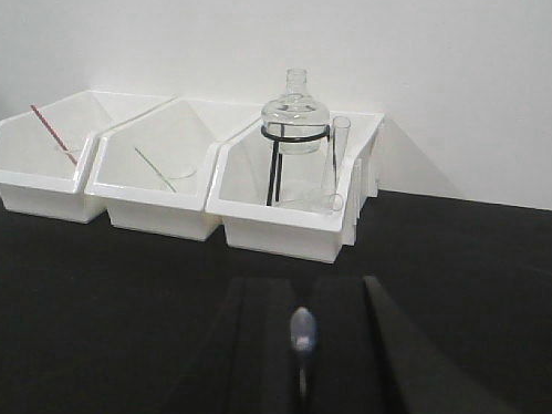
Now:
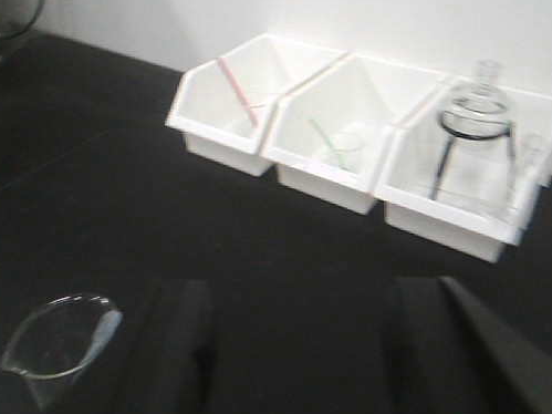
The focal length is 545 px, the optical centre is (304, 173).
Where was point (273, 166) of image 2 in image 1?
[105, 210]
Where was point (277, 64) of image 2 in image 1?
[104, 118]
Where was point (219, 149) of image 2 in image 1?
[38, 200]
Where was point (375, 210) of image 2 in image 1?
[216, 235]
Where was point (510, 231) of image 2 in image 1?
[339, 220]
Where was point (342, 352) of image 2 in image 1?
[178, 367]
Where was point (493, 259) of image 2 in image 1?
[332, 259]
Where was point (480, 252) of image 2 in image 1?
[320, 255]
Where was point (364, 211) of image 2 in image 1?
[204, 238]
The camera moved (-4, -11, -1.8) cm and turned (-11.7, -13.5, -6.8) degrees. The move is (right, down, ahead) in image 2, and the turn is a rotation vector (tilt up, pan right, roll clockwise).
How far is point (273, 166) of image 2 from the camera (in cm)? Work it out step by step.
In image 1: (105, 210)
Lens distortion: small
With the camera's turn undone = (105, 210) rotated by (11.7, 13.5, 6.8) degrees = (244, 84)
Parallax in y = 84 - 166 = -82 px
Pixels from centre = 84 - 173 = -89 px
Depth = (focal length * move down - pixels from centre * move ahead) / parallax = (545 * (-11) - (-89) * (-1.8)) / (-82) = (-5995 - 160.2) / (-82) = -6155.2 / (-82) = 75.1 cm
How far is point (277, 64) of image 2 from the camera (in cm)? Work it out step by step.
In image 1: (104, 118)
Lens distortion: small
With the camera's turn undone = (104, 118) rotated by (11.7, 13.5, 6.8) degrees = (249, -8)
Parallax in y = -8 - 64 = -72 px
Pixels from centre = -8 - 173 = -181 px
Depth = (focal length * move down - pixels from centre * move ahead) / parallax = (545 * (-11) - (-181) * (-1.8)) / (-72) = (-5995 - 325.8) / (-72) = -6320.8 / (-72) = 87.8 cm
